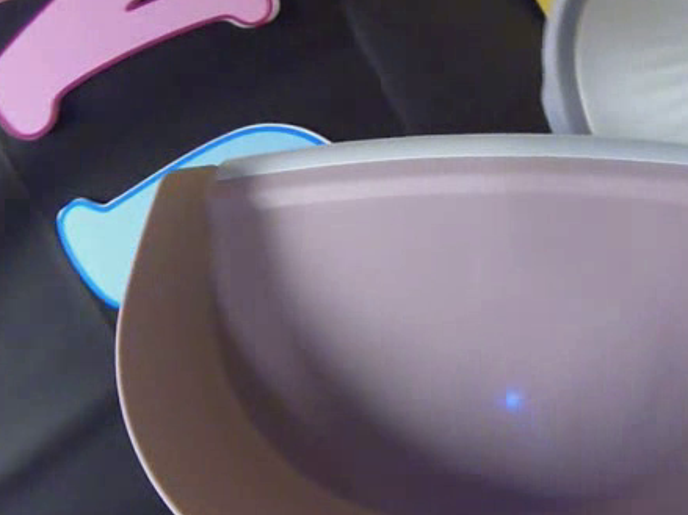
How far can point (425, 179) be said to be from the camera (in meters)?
0.154

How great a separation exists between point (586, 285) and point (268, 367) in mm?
104

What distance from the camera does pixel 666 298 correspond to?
12.9 centimetres

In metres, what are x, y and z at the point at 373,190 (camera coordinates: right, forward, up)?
(0.009, 0.158, 0.024)

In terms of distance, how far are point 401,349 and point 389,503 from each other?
5.3 cm

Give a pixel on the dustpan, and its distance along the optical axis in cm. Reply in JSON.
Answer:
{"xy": [472, 346], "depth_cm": 14.3}

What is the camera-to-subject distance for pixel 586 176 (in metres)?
0.141

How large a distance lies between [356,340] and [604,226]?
87mm

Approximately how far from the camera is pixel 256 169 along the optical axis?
170 mm

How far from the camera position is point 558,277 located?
5.54 inches

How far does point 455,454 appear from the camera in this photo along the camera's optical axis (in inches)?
5.27

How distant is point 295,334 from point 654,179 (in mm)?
128

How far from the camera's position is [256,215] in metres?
0.169

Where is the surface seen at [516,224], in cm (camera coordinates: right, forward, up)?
(5.1, 14.6, 1.3)

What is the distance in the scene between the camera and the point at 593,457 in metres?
0.120
